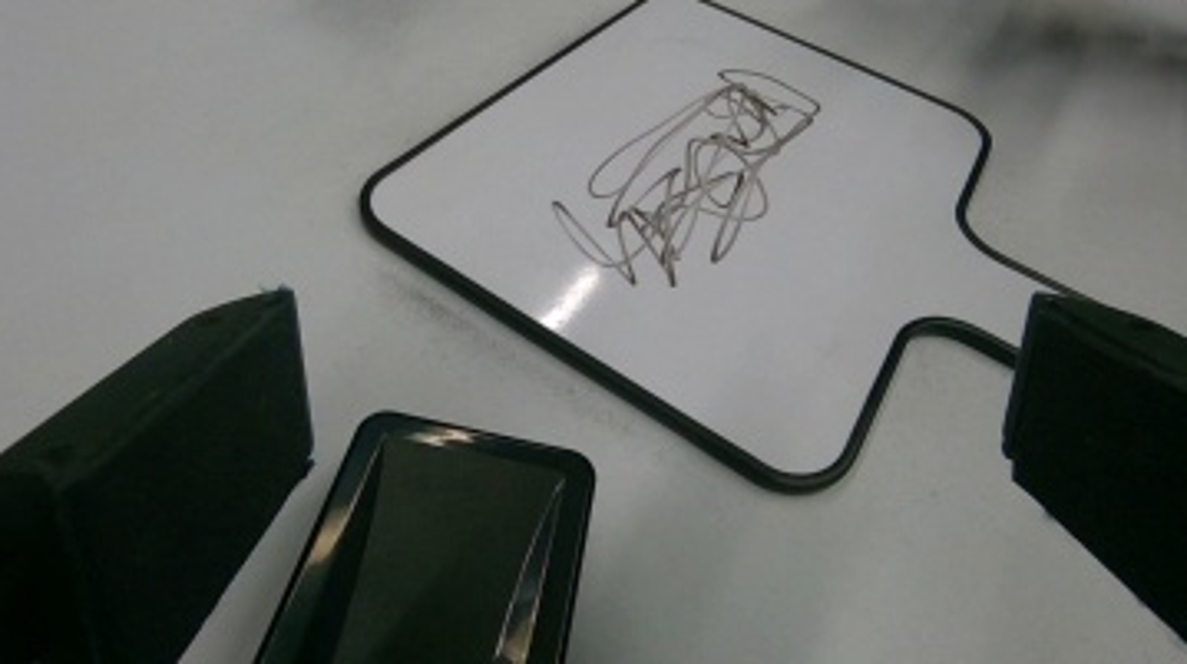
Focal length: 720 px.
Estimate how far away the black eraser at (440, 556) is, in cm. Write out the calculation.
True size ≈ 4.8 cm
Edge pixels: (313, 535), (577, 579)
Apparent size = √((577 - 313)² + (579 - 535)²) = 268 px
Distance = focal length · true size / apparent size = 720 · 4.8 / 268 = 12.9 cm
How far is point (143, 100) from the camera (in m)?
0.245
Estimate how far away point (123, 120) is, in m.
0.237
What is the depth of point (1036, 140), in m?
0.298
